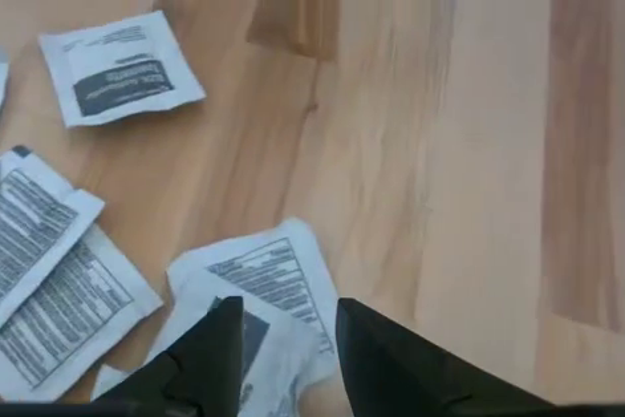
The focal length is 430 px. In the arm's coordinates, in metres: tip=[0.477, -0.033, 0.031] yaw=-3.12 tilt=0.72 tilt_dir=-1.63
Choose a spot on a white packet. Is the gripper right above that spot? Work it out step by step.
White packet: pixel (270, 299)
Spot straight below the gripper: (273, 333)
Gap right in the image ≈ -0.001 m
Gap up in the image ≈ 0.011 m
Image right, in the arm's axes = (cos(yaw), sin(yaw)) = (cos(-3.12), sin(-3.12)) = (-1.000, -0.022)
Image up, in the arm's axes = (-sin(yaw), cos(yaw)) = (0.022, -1.000)
Move = gap right × image right + gap up × image up = -0.001 × (-1.000, -0.022) + 0.011 × (0.022, -1.000) = (0.001, -0.011) m
Goal = tip + move = (0.477, -0.033) + (0.001, -0.011) = (0.478, -0.044) m
Length of the move = √(0.001² + (-0.011)²) = 0.011 m
Lined up (within 0.02 m)? 0.011 < 0.02, so yes
